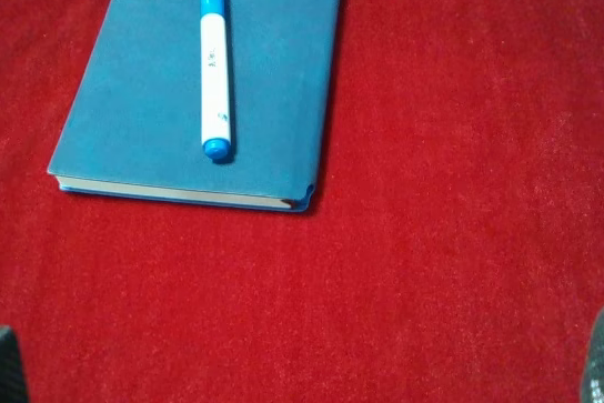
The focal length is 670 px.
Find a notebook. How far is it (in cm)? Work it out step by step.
Position in the image: (271, 66)
Opposite edges: (90, 59), (329, 84)
Apparent size = √((329 − 90)² + (84 − 59)²) = 240 px
Physical size ≈ 15.1 cm
Distance = focal length × physical size ÷ apparent size = 670 × 15.1 ÷ 240 = 42.2 cm
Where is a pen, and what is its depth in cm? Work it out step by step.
Position in the image: (213, 66)
Opposite edges: (201, 68), (228, 67)
Apparent size = √((228 − 201)² + (68 − 67)²) = 27 px
Physical size ≈ 1.7 cm
Distance = focal length × physical size ÷ apparent size = 670 × 1.7 ÷ 27 = 42.2 cm
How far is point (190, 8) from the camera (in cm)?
44.9
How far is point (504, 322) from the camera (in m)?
0.346
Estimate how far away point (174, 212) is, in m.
0.385
